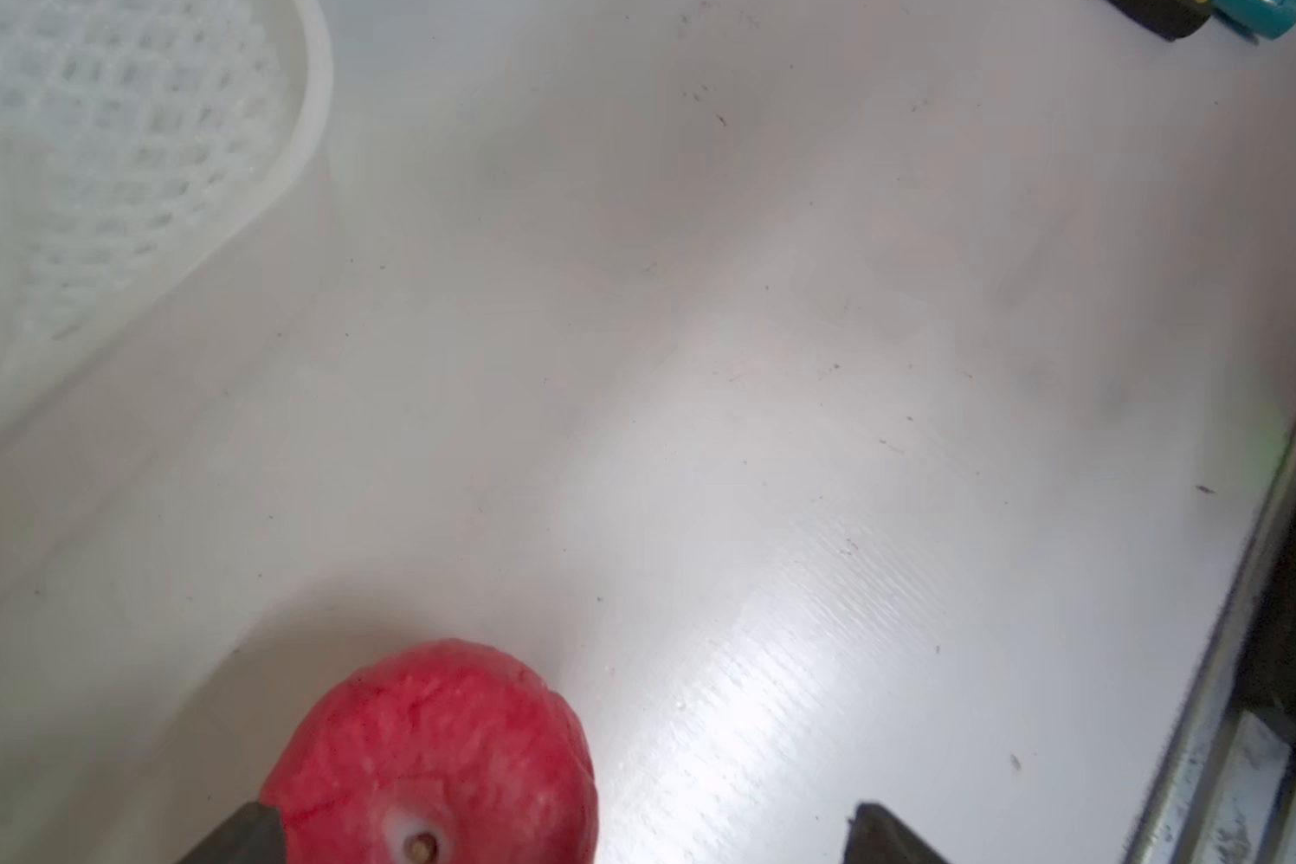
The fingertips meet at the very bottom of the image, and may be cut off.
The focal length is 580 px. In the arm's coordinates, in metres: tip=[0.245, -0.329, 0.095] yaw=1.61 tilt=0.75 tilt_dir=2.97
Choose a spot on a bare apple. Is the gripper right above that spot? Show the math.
Bare apple: pixel (436, 824)
Spot straight below the gripper: (543, 799)
Offset right in the image: about -0.021 m
Offset up in the image: about -0.004 m
Image right, in the arm's axes = (cos(yaw), sin(yaw)) = (cos(1.61), sin(1.61)) = (-0.039, 0.999)
Image up, in the arm's axes = (-sin(yaw), cos(yaw)) = (-0.999, -0.039)
Move = offset right * image right + offset up * image up = -0.021 * (-0.039, 0.999) + (-0.004) * (-0.999, -0.039) = (0.005, -0.021) m
Goal = tip + move = (0.245, -0.329) + (0.005, -0.021) = (0.250, -0.350) m
Distance to move = sqrt(0.005^2 + (-0.021)^2) = 0.022 m
Lined up (within 0.02 m)? 0.022 >= 0.02, so no
